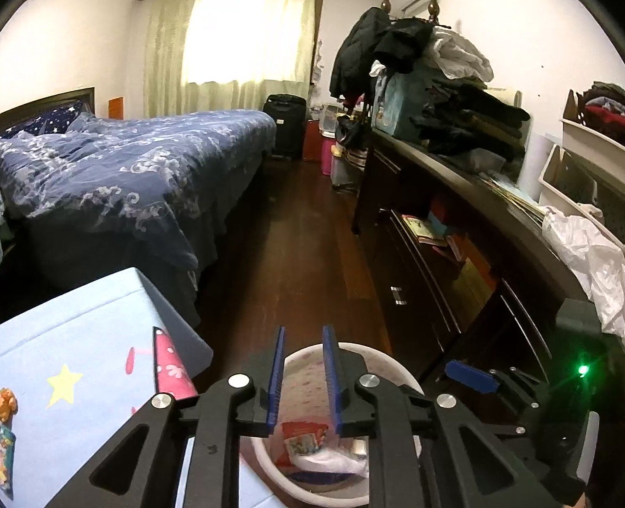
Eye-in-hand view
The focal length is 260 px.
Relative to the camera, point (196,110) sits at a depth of 98 in.
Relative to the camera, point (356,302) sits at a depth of 40 in.
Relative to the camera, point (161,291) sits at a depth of 21 in.
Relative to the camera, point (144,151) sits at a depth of 21 in.
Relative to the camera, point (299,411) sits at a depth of 16 in.
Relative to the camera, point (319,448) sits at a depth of 13 in.
